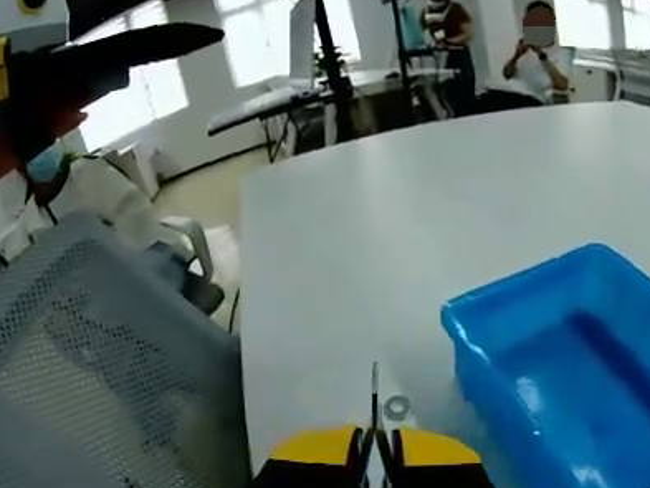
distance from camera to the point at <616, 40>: 346.6 cm
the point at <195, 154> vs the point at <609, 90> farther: The point at <195, 154>
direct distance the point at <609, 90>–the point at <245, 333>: 317.9 cm
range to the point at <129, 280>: 20.6 cm
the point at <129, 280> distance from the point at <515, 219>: 33.9 cm
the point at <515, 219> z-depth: 31.1 cm
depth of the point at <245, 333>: 26.8 cm
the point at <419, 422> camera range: 16.5 cm
